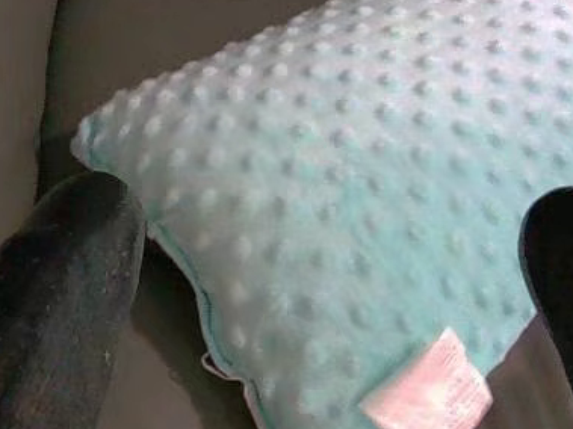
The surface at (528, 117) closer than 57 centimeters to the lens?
yes
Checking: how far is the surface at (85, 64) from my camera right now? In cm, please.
It's 43.6 centimeters away.
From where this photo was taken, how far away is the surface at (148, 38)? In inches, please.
Close to 18.0 inches.
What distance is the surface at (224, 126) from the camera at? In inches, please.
11.8 inches.
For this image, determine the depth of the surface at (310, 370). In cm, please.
26.9 centimeters or so.
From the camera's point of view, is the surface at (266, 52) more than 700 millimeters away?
no
